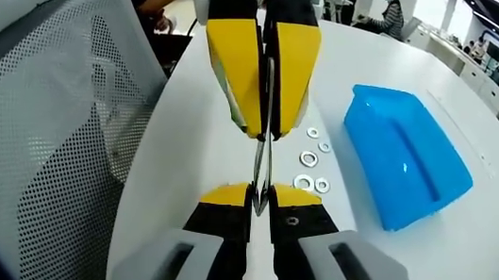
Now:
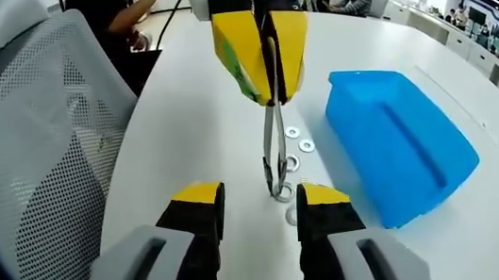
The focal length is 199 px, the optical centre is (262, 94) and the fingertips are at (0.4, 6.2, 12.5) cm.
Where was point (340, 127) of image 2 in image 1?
[355, 135]
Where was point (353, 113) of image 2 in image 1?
[368, 125]
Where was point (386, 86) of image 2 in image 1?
[400, 105]
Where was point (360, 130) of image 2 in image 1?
[375, 139]
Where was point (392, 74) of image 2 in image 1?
[407, 95]
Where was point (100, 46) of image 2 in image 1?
[138, 21]
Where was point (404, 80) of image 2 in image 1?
[417, 102]
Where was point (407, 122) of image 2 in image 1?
[413, 140]
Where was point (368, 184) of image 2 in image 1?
[374, 188]
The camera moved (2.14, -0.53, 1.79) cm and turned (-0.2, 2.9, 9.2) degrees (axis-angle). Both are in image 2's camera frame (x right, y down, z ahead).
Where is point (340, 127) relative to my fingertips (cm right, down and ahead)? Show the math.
Match in image 1: (355, 135)
Lens distortion: small
With the camera's turn undone = (355, 135) rotated by (0.2, -2.9, -9.2) degrees = (348, 119)
Disparity in x = 348 - 340 = 8 px, too small to triangulate
Estimated depth ≈ 19.0 cm
Right of the camera ≈ 7.9 cm
Down from the camera ≈ 3.4 cm
Offset = (right, down, depth) - fingertips = (7.9, 3.4, 19.0) - (0.4, 6.2, 12.5) = (7.5, -2.8, 6.5) cm
Would closing now pinch that exact spot? no
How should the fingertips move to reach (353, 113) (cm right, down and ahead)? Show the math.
Match in image 1: (368, 125)
Lens distortion: too large to triangulate
Estimated depth ≈ 16.5 cm
Right of the camera ≈ 8.1 cm
Down from the camera ≈ 1.7 cm
Offset = (right, down, depth) - fingertips = (8.1, 1.7, 16.5) - (0.4, 6.2, 12.5) = (7.7, -4.5, 4.0) cm
Would closing now pinch that exact spot? no
